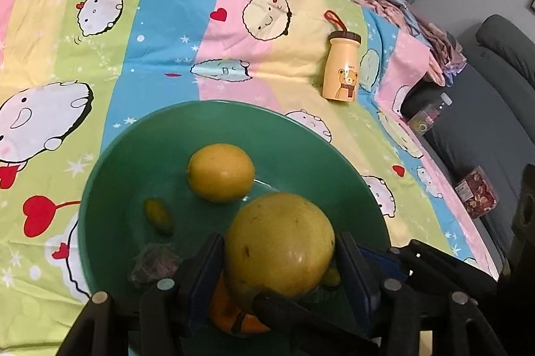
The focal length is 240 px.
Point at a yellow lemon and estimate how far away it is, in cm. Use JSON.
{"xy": [220, 173], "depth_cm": 18.6}
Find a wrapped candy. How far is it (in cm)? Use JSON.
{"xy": [150, 262], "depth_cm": 13.2}
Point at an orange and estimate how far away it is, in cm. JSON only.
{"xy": [228, 316], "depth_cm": 12.0}
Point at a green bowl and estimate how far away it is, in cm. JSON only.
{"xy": [127, 149], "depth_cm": 13.1}
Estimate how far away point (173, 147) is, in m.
0.176
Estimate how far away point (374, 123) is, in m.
0.485
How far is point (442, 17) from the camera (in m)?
0.830
